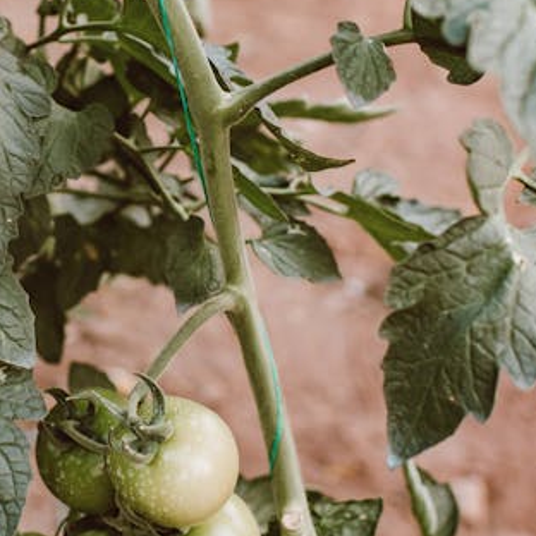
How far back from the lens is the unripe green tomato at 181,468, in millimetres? I'd estimate 907 millimetres.
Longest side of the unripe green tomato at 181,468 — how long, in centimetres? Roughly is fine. Around 6 centimetres, longest side.
